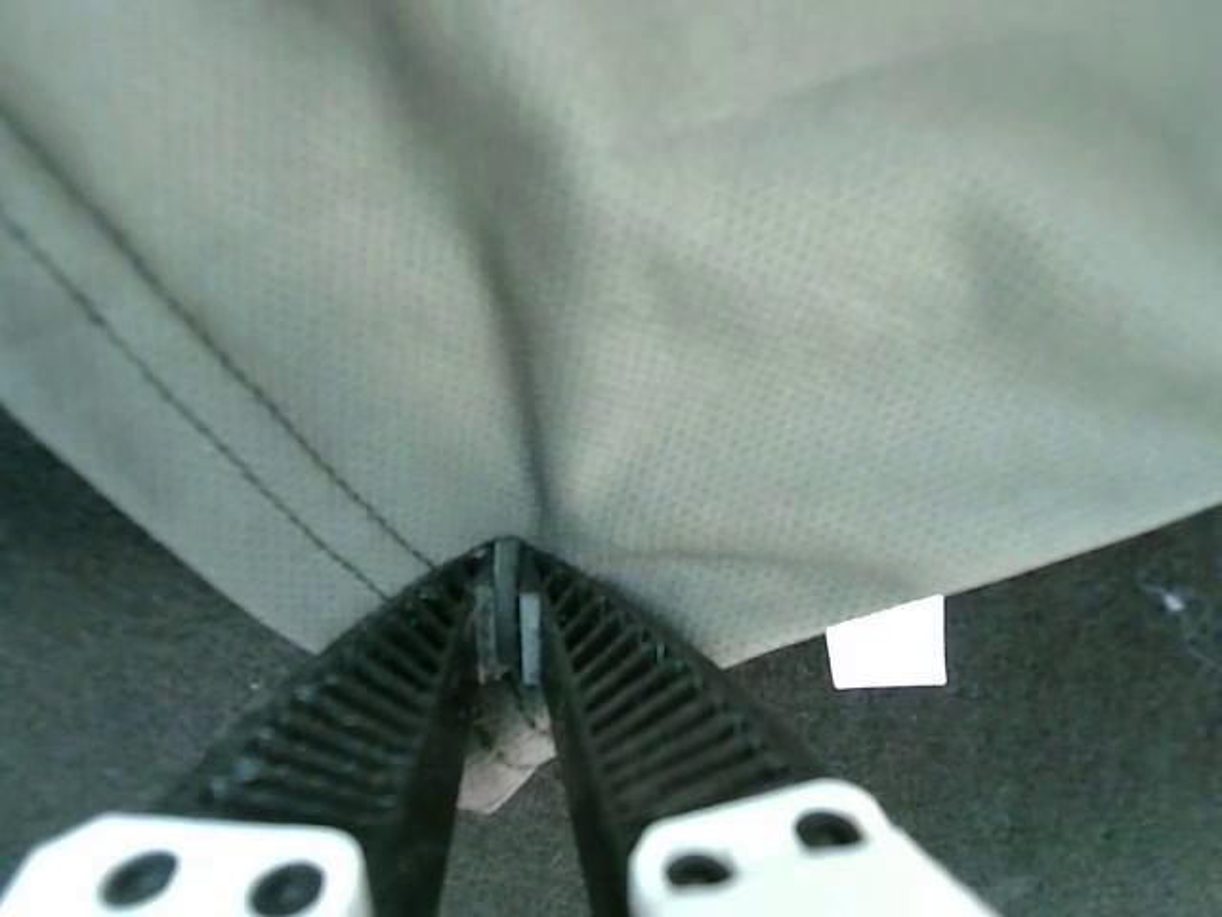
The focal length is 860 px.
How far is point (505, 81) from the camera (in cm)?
10.2
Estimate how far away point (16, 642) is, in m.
0.130
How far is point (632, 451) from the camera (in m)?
0.127
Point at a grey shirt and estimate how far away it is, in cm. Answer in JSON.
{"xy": [764, 344], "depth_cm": 12.5}
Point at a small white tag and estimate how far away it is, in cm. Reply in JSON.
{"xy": [888, 644], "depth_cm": 12.8}
